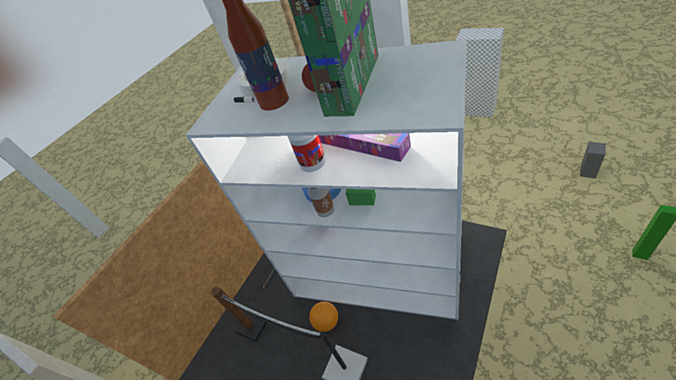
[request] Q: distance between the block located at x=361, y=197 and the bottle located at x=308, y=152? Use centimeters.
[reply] 17.0cm
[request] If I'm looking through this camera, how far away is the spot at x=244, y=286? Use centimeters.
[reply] 122.2cm
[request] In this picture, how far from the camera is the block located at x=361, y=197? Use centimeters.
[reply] 78.9cm
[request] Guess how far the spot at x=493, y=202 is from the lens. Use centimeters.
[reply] 226.0cm
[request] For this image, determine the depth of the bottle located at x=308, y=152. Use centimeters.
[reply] 69.2cm
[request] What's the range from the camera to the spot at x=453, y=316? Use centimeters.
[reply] 98.8cm
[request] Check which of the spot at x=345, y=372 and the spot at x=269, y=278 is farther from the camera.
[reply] The spot at x=269, y=278
